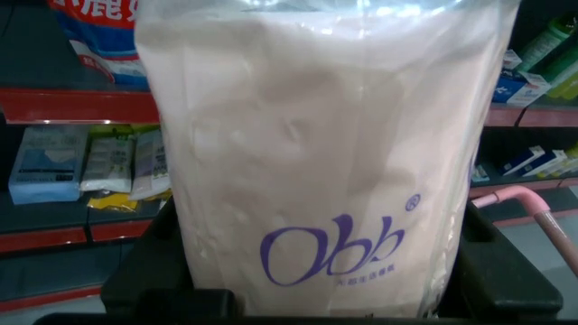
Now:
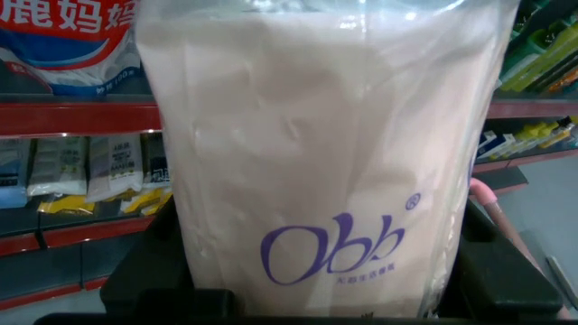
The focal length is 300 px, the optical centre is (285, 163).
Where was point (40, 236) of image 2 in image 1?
[88, 230]
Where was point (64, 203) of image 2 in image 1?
[110, 200]
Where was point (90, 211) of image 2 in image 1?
[133, 209]
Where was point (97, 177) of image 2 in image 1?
[141, 176]
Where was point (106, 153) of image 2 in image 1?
[150, 155]
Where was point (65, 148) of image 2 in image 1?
[115, 149]
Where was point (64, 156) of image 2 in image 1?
[114, 157]
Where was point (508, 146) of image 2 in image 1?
[558, 163]
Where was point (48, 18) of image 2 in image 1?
[119, 11]
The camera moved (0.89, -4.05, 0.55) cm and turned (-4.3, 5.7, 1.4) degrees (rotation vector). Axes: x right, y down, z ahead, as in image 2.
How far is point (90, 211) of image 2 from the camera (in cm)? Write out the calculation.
Same point in image 1: (133, 209)
Lens distortion: small
Corrected for the turn = (133, 209) rotated by (4.3, -5.7, -1.4) degrees = (96, 192)
Parallax in y = 192 - 211 = -19 px
Pixels from centre = 192 - 163 = 29 px
Depth = (focal length × move down - pixels from centre × move ahead) / parallax = (300 × (-4.05) - 29 × 0.55) / (-19) = (-1215 - 15.95) / (-19) = -1230.95 / (-19) = 64.8 cm
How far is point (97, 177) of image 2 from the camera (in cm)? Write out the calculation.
Same point in image 1: (141, 176)
Lens distortion: small
Corrected for the turn = (141, 176) rotated by (4.3, -5.7, -1.4) degrees = (103, 158)
Parallax in y = 158 - 177 = -19 px
Pixels from centre = 158 - 163 = -5 px
Depth = (focal length × move down - pixels from centre × move ahead) / parallax = (300 × (-4.05) - (-5) × 0.55) / (-19) = (-1215 - (-2.75)) / (-19) = -1212.25 / (-19) = 63.8 cm
